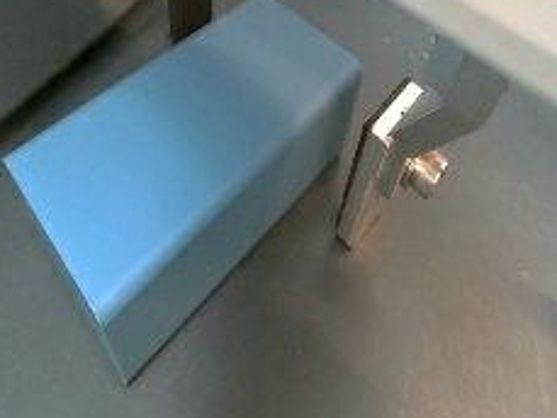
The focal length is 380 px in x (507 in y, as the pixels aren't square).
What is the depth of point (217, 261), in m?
0.110
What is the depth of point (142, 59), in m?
0.173
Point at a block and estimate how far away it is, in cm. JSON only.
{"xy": [152, 190], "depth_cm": 9.7}
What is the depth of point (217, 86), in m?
0.117
